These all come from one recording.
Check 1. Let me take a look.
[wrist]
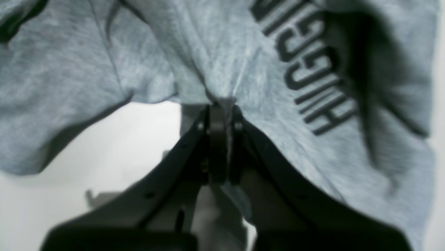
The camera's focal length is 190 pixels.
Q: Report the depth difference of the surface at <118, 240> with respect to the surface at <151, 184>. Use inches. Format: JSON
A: {"value_in": -0.9}
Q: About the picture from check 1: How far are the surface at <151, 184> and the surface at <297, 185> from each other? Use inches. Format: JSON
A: {"value_in": 1.9}
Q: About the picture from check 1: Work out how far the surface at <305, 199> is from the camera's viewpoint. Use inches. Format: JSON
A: {"value_in": 2.2}
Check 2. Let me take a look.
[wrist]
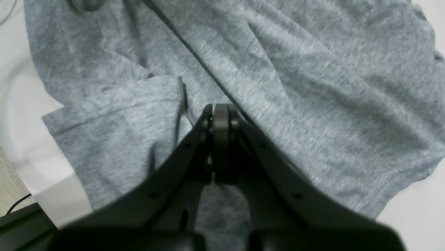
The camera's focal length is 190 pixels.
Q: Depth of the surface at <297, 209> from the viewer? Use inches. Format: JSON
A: {"value_in": 2.1}
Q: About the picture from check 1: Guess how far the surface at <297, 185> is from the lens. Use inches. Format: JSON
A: {"value_in": 2.5}
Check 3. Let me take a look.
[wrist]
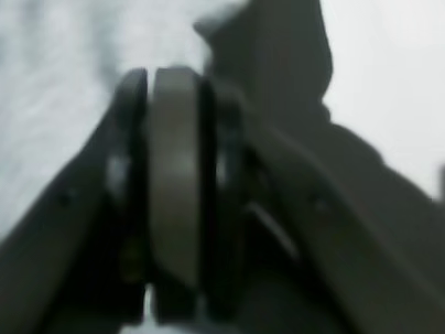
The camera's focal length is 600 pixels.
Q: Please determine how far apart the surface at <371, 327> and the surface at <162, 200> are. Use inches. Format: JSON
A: {"value_in": 1.5}
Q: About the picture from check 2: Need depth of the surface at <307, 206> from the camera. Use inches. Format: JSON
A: {"value_in": 2.1}
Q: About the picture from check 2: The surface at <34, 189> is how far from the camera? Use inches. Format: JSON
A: {"value_in": 8.3}
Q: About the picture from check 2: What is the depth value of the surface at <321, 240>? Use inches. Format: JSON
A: {"value_in": 1.5}
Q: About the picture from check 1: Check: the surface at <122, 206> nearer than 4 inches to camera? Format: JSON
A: {"value": true}
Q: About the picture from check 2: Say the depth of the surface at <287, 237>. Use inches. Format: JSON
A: {"value_in": 1.5}
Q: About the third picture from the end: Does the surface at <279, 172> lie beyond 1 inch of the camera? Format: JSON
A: {"value": true}
